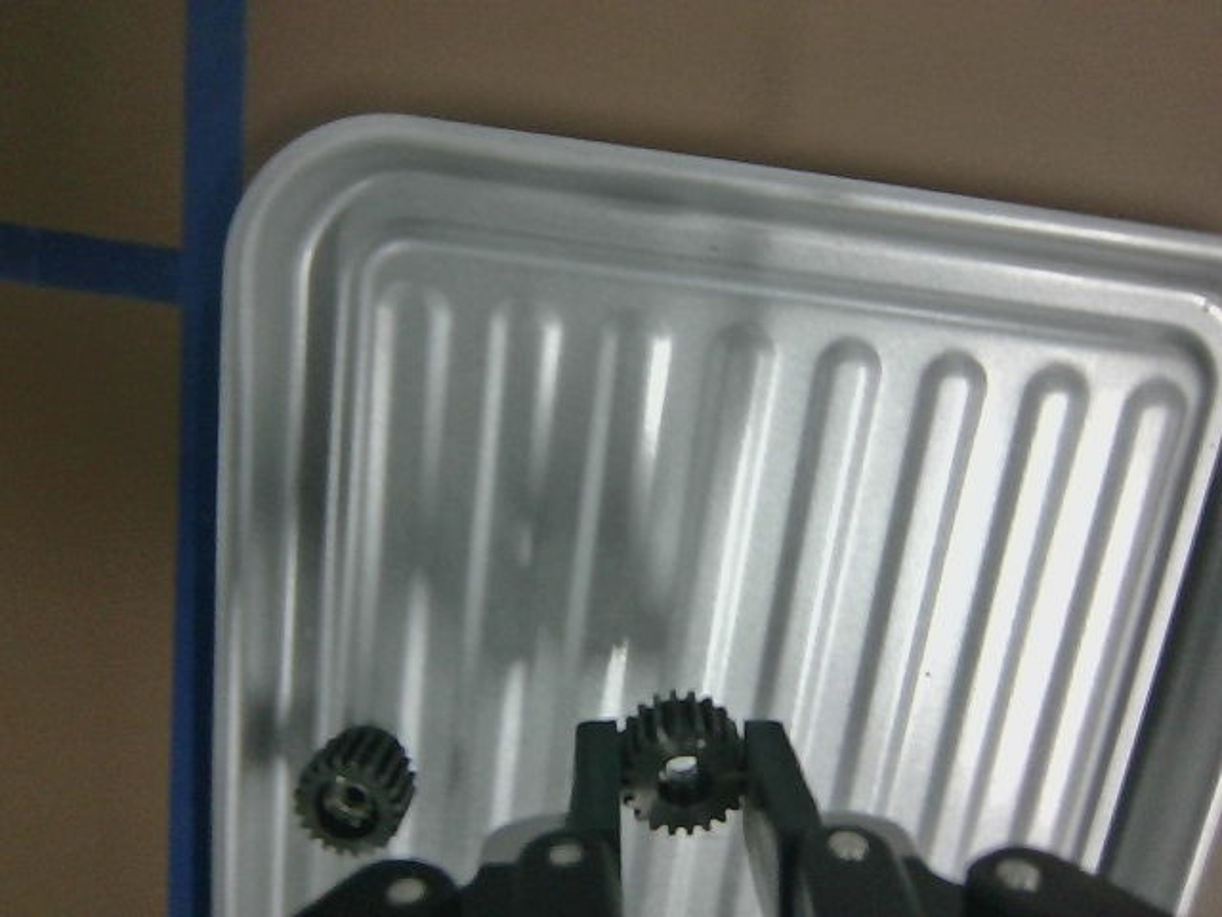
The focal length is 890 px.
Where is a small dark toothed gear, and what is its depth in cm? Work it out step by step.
Position in the image: (358, 784)
Edge pixels: (307, 764), (403, 812)
Apparent size = sqrt((403 - 307)^2 + (812 - 764)^2) = 107 px
Real size ≈ 2.0 cm
Distance from the camera = focal length * real size / apparent size = 890 * 2.0 / 107 = 16.6 cm
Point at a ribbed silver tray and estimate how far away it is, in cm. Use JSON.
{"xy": [596, 428], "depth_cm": 16.8}
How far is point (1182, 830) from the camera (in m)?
0.191
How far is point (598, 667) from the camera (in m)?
0.179
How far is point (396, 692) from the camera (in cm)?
17.9
